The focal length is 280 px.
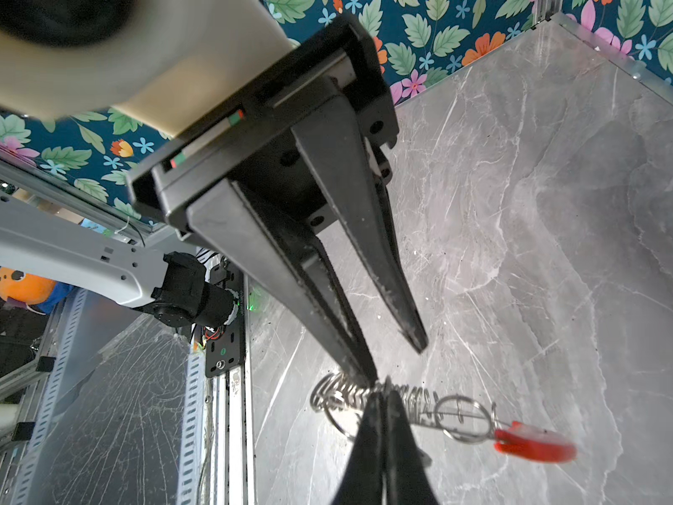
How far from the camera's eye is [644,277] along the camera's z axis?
26.7 centimetres

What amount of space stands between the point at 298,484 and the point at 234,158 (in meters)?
0.407

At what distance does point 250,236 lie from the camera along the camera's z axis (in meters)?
0.097

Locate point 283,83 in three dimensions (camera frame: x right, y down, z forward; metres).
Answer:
(-0.017, -0.055, 0.101)

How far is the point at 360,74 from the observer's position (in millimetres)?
108

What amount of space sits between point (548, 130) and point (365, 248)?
1.537ft

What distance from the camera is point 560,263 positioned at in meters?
0.314

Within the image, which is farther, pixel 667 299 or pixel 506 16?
pixel 506 16

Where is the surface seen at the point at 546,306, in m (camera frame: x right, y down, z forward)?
(0.252, 0.061, 0.306)

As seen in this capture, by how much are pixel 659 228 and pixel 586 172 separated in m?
0.105

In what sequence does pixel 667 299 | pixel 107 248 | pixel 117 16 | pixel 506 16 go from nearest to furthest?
pixel 117 16 → pixel 667 299 → pixel 107 248 → pixel 506 16

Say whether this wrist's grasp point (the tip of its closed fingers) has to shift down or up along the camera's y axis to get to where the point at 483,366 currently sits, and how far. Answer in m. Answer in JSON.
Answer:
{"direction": "down", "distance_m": 0.079}

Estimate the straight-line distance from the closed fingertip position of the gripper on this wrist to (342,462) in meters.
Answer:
0.326

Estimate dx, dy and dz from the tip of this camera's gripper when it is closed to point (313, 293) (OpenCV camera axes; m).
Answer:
(-0.021, -0.035, 0.001)

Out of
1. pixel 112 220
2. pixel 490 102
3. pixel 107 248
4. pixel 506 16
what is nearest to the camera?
pixel 107 248

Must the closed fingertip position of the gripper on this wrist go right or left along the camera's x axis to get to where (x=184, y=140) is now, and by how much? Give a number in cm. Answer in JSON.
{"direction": "left", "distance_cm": 6.6}

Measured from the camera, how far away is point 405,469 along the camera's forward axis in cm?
6.3

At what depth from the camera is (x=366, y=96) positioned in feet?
0.364

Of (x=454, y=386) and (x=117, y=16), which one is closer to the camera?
(x=117, y=16)

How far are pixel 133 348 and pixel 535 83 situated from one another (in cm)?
86.9

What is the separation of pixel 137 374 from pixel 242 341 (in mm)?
231

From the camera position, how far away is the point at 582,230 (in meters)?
0.315

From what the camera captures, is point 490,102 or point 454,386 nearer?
point 454,386

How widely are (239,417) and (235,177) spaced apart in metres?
0.442

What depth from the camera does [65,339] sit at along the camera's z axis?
74.4cm

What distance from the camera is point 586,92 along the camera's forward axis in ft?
1.245

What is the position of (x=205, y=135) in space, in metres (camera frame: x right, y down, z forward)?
(-0.043, -0.037, 0.103)
